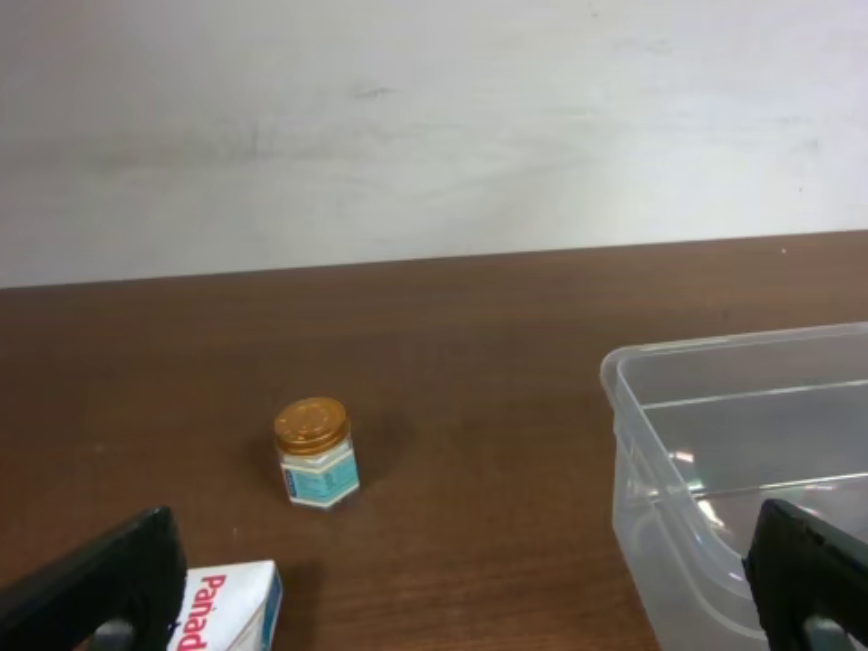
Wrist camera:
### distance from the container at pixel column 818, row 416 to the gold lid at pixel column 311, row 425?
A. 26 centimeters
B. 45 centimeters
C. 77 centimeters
A

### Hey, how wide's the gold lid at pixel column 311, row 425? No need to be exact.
4 centimeters

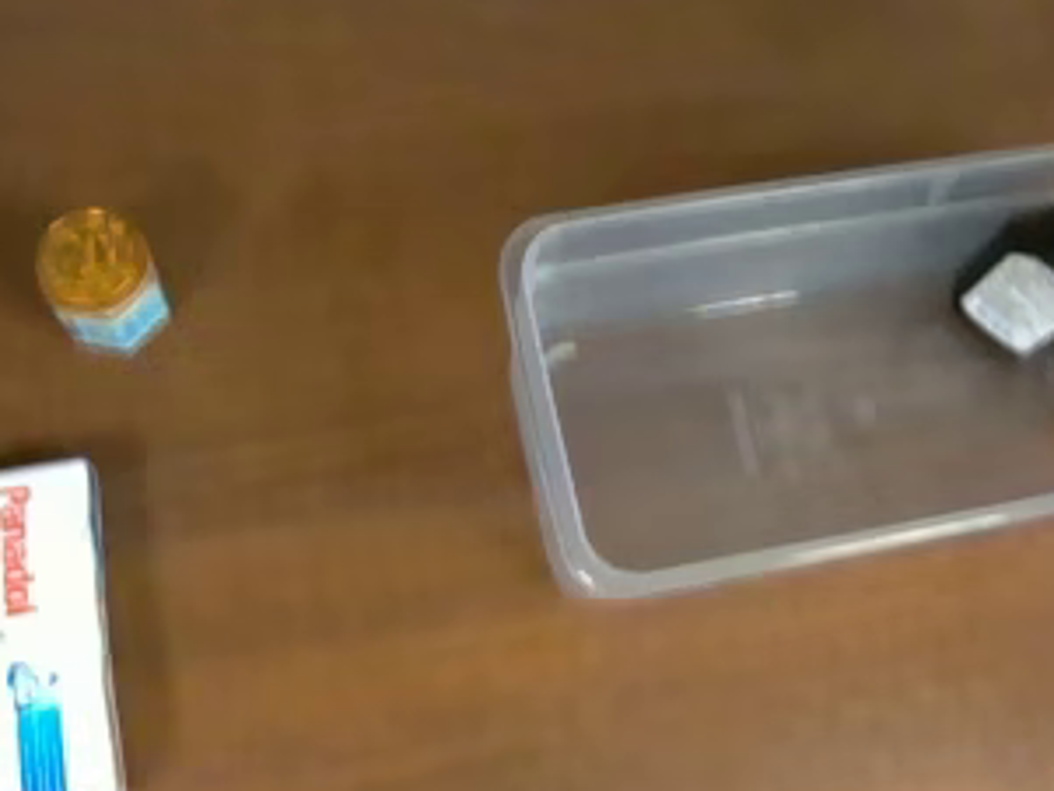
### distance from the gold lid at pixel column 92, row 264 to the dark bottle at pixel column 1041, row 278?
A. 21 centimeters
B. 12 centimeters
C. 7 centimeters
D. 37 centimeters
D

